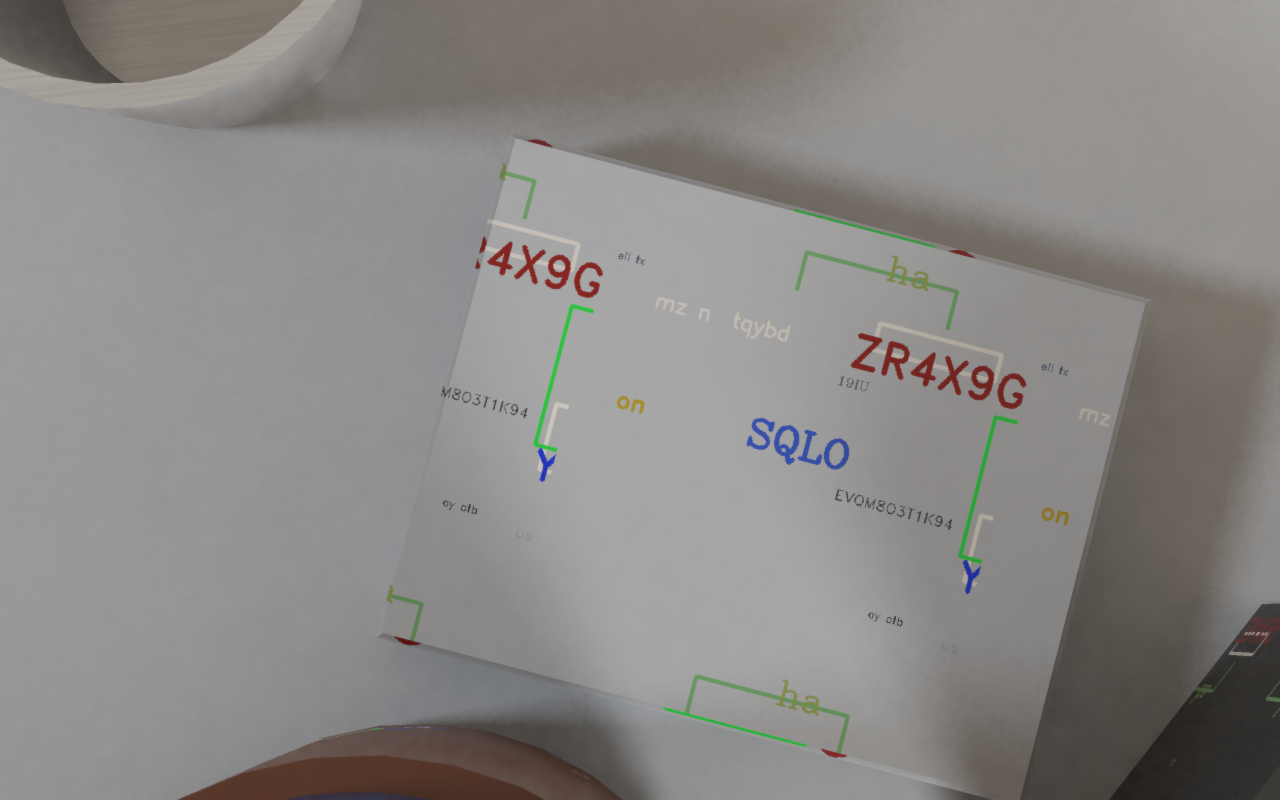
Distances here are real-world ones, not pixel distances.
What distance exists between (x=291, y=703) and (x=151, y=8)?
101mm

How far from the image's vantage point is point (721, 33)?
0.460m

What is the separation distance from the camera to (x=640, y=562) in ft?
1.400

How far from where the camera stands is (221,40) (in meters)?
0.455

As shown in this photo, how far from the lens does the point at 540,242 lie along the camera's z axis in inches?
16.90

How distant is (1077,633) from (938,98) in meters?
0.079

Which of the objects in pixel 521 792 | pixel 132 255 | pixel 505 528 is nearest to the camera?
pixel 521 792

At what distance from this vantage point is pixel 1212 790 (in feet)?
1.291

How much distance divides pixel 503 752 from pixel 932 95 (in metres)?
0.120

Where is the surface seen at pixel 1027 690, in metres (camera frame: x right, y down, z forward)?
(0.052, 0.039, 0.426)

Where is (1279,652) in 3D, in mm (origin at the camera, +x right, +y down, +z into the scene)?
(84, 33, 418)

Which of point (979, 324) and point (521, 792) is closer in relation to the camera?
point (521, 792)

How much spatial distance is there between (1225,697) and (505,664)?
9.7 cm

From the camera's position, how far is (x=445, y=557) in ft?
1.399

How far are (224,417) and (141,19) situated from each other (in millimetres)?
58

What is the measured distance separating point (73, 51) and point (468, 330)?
0.228 feet

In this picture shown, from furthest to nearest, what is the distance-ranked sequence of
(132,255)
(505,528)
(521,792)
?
(132,255) > (505,528) > (521,792)

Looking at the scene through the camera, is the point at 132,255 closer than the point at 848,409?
No

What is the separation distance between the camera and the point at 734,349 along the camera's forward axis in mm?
429

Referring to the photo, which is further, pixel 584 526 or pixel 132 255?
pixel 132 255

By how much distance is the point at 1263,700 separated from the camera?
0.405m

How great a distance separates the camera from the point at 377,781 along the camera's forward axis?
34.7 centimetres

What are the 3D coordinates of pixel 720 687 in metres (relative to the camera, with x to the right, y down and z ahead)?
(0.011, 0.038, 0.426)
